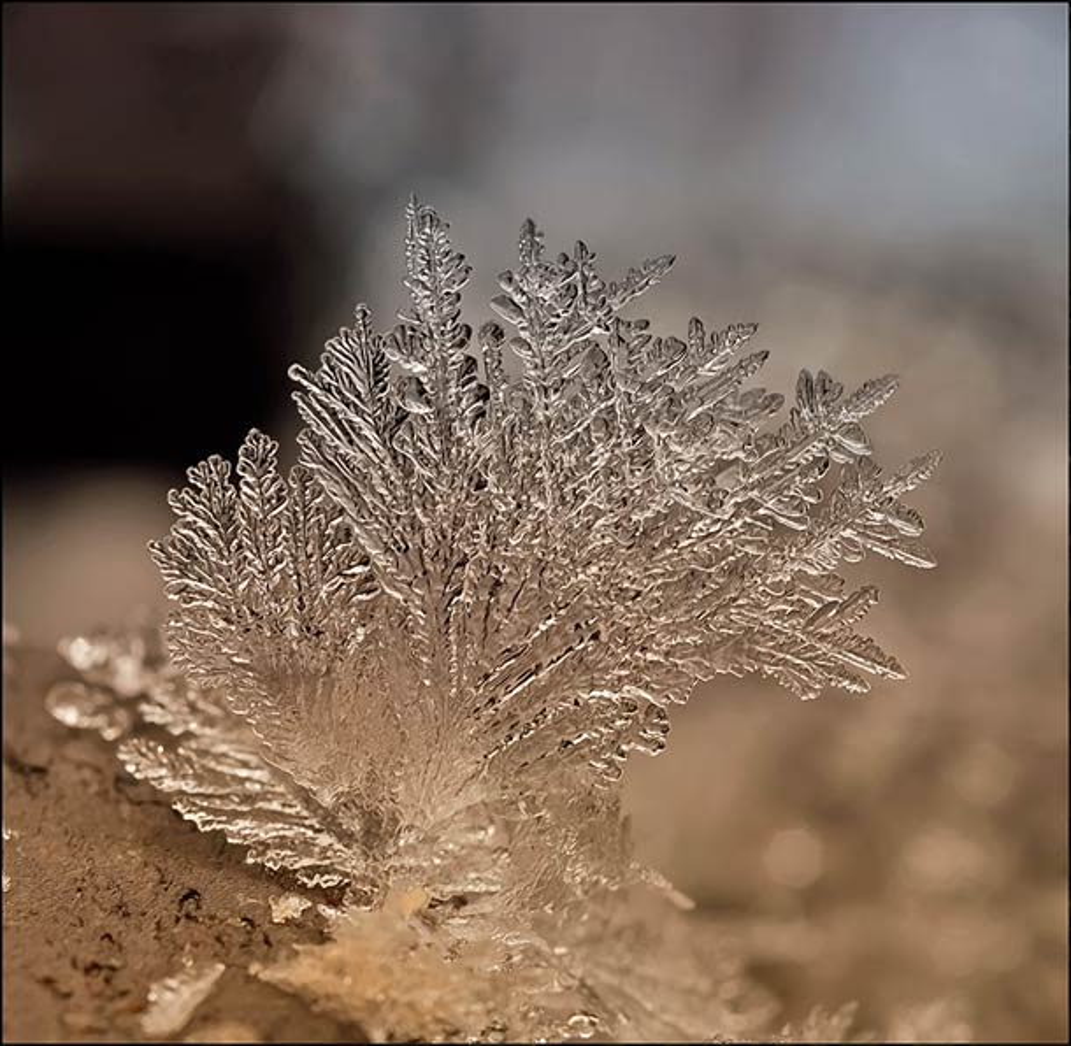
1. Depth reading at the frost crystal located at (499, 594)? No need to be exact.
3 cm
